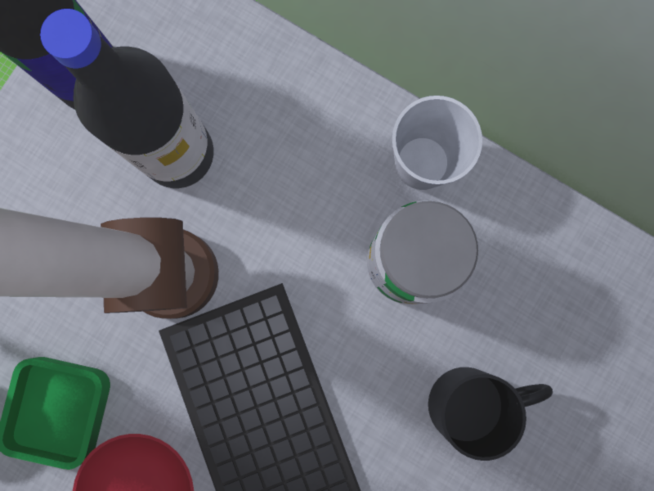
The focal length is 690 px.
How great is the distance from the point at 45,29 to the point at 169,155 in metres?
0.186

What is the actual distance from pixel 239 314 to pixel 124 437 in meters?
0.157

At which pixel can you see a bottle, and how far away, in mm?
(130, 102), 483 mm

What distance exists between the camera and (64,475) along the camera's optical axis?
67.3 centimetres

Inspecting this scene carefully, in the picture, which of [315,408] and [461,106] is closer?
[461,106]

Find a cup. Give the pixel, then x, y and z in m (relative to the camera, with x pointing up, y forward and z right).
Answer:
[435, 142], at (0.105, 0.701, 0.111)

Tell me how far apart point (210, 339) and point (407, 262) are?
0.230 meters

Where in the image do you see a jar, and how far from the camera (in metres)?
[423,254], 0.551 metres

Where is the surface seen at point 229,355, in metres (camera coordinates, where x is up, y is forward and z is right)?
(-0.107, 0.668, -0.095)

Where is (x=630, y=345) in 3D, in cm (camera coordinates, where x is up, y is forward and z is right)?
(-10.0, 68.6, 30.3)

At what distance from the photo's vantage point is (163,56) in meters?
0.714

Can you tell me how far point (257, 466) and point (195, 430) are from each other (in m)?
0.069

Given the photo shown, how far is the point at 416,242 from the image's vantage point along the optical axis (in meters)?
0.552

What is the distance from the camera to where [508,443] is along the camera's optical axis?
60.9cm

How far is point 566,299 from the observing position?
0.690 m

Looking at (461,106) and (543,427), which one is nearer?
(461,106)

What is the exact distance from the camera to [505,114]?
1.136 m

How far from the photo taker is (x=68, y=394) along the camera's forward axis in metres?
0.678

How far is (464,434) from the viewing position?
0.673 m

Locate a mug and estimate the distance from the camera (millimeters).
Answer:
(481, 412), 675 millimeters

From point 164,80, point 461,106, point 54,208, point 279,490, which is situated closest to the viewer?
point 164,80
